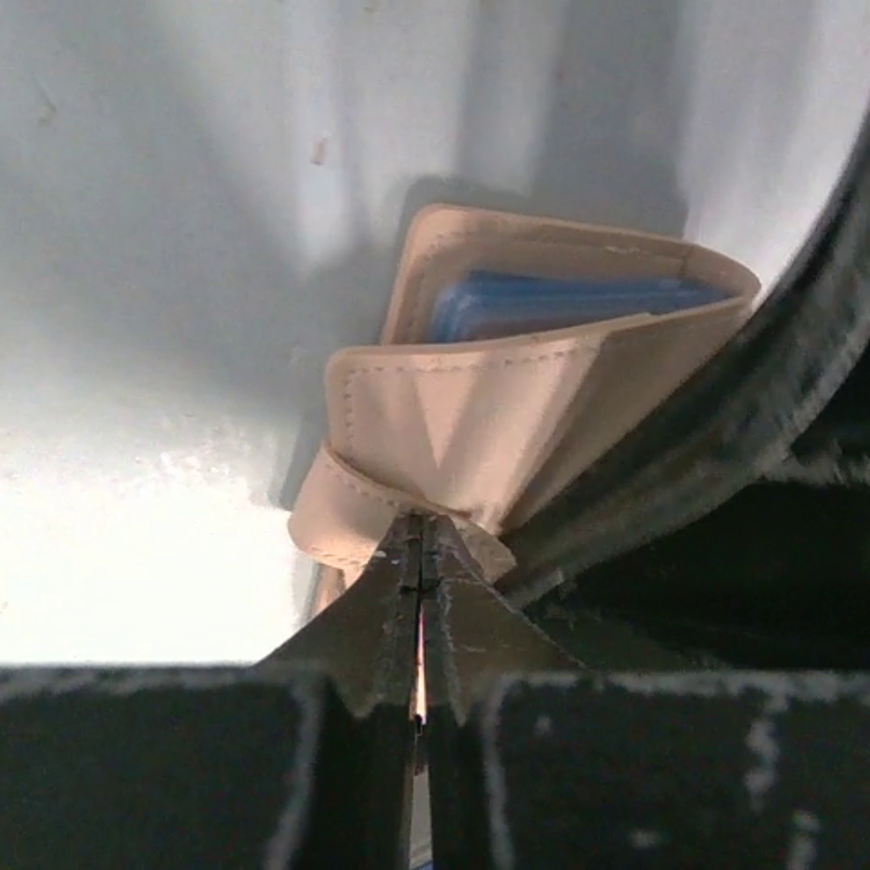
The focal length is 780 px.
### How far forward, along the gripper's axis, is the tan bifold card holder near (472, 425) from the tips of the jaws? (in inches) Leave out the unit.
0.4

